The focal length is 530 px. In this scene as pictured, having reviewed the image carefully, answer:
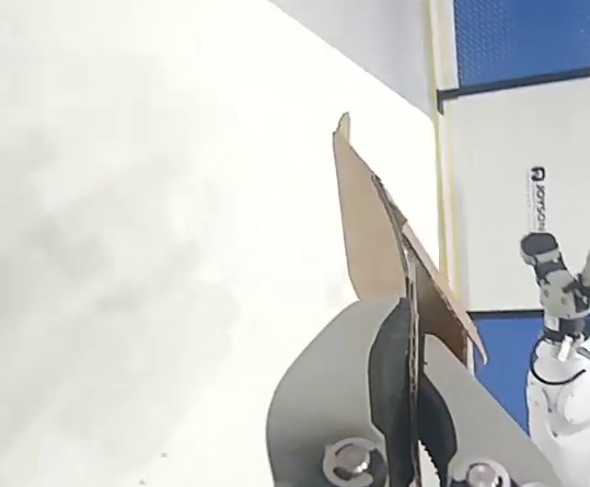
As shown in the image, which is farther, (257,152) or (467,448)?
(257,152)

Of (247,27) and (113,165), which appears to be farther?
(247,27)

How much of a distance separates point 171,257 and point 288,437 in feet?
0.952

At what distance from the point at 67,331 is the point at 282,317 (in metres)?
0.230

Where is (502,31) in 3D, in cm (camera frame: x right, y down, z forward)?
(127.3, -132.3, 328.9)

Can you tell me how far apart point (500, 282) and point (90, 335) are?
331.3 centimetres

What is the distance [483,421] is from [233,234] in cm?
35.7

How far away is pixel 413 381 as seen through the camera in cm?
11.1

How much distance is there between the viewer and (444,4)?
137.33 inches

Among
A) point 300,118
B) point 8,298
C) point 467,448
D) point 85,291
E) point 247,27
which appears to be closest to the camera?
point 467,448

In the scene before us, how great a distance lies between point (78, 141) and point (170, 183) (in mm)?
72

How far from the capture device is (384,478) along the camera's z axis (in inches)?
3.16

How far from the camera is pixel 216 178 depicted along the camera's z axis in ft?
1.391

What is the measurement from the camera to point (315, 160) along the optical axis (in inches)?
22.76

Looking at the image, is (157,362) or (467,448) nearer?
(467,448)

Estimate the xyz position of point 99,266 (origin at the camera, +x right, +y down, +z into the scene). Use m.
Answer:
(-0.106, 0.014, 0.319)

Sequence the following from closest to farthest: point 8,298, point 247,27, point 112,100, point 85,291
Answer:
point 8,298 < point 85,291 < point 112,100 < point 247,27

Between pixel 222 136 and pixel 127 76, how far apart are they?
3.78 inches

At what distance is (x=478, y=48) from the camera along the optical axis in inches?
132.79

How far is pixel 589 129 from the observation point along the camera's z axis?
9.888 feet

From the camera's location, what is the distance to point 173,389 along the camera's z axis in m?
0.361

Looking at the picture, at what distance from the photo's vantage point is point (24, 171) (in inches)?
11.27

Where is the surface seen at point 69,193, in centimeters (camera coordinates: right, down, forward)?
(-11.4, -2.4, 30.7)
